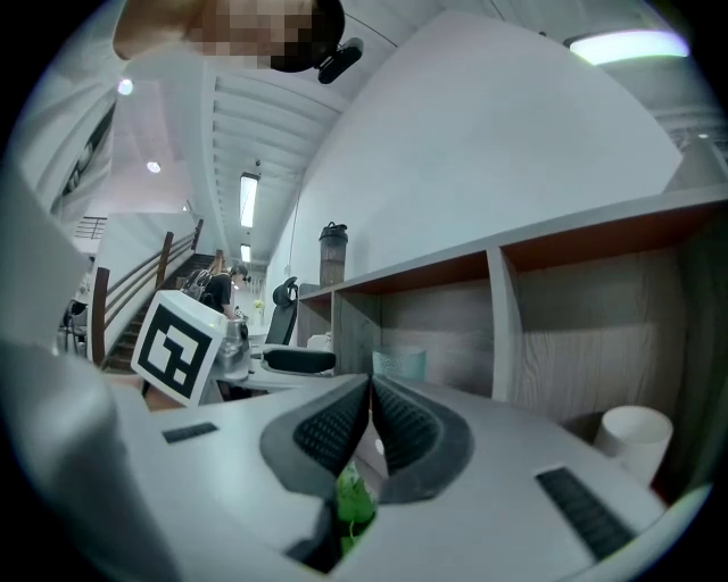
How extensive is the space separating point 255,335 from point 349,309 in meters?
1.353

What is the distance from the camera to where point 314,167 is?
4.391 feet

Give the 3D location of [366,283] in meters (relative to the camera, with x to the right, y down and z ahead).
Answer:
(-0.002, -0.010, 0.293)

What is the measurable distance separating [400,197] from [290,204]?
7.571 feet

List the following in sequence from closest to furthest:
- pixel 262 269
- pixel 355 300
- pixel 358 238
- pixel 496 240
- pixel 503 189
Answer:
pixel 496 240, pixel 503 189, pixel 355 300, pixel 358 238, pixel 262 269

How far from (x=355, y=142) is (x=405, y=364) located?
958mm

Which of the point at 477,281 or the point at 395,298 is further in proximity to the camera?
the point at 395,298

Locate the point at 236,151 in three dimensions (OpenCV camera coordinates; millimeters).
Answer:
(-1421, -1485, 1282)

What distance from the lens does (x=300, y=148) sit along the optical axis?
1411 millimetres

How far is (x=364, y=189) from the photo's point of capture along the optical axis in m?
0.563

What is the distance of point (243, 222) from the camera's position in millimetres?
2076

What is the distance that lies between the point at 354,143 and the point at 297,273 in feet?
2.956

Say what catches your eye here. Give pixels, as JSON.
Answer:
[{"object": "white cup", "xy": [633, 438]}]

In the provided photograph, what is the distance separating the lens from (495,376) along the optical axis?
0.113m

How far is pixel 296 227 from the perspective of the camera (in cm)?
148.2

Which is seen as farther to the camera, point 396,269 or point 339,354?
point 339,354

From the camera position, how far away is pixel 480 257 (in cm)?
15.1

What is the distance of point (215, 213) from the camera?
2.028 meters
